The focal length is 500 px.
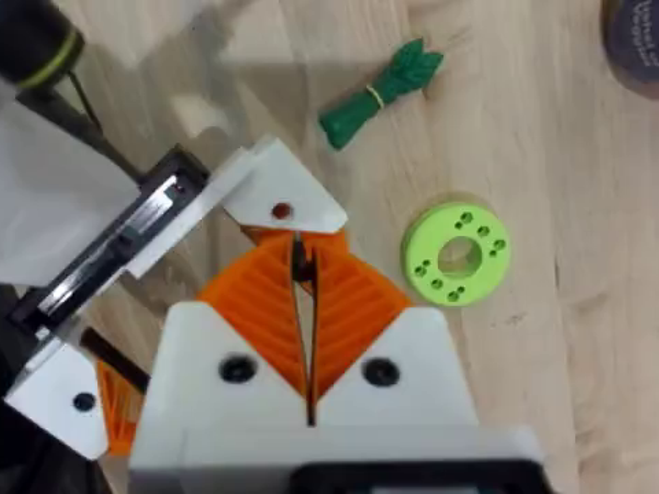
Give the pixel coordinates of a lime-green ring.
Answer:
(456, 253)

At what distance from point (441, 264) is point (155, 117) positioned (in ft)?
0.867

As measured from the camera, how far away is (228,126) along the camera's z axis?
0.385 m

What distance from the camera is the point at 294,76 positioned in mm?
381

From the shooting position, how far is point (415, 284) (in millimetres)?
432

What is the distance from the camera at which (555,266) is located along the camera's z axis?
46.3 centimetres

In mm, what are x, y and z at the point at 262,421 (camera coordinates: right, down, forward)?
(-16, 43, 123)

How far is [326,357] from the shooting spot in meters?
0.152

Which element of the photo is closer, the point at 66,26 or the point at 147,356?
the point at 66,26

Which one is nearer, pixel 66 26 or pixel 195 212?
pixel 66 26

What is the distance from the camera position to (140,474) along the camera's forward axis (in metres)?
0.113

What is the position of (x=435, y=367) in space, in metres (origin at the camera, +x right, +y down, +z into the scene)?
(0.029, 0.033, 0.143)

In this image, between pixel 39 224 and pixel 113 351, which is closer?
pixel 39 224

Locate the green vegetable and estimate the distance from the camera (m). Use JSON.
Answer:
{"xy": [379, 89], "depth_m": 0.374}

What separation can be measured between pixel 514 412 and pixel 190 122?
16.05 inches

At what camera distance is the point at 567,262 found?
18.28 inches

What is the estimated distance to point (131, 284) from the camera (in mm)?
416

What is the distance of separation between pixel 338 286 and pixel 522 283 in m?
0.337

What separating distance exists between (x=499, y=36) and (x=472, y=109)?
57 millimetres
